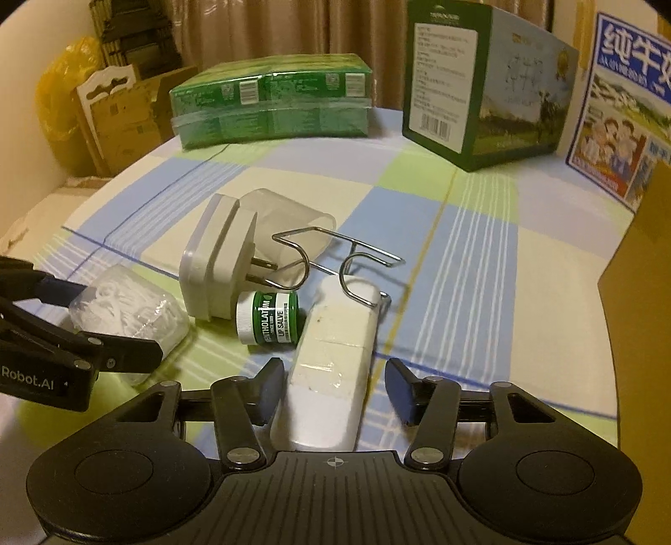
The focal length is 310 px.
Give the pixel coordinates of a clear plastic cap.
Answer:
(289, 227)

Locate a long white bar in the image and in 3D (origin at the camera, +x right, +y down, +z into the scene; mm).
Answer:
[331,369], at (-1, 39, 151)

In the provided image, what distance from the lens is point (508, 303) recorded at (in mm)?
195

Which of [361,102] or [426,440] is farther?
[361,102]

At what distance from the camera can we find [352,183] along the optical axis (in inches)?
11.79

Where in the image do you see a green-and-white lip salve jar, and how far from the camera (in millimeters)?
[269, 317], 164 millimeters

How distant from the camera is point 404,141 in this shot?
14.80 inches

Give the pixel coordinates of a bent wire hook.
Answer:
(336,260)

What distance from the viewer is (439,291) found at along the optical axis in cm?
20.4

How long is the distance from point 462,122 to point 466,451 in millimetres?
322

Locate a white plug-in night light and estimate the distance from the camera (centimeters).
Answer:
[218, 268], 14.9 centimeters

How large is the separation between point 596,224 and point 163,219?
47.3 centimetres

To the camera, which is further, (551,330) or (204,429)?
(551,330)

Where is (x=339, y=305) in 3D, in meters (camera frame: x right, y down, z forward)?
(0.003, 0.008, 0.177)

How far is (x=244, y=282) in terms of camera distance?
0.547 ft

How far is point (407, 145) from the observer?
0.37m

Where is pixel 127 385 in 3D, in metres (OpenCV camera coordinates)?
(-0.126, 0.058, 0.155)

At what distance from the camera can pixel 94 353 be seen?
103mm

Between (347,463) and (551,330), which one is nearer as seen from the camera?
(347,463)

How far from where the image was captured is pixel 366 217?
26.0 centimetres

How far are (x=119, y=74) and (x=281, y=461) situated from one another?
159.8 cm

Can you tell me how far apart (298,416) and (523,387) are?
12.8 centimetres
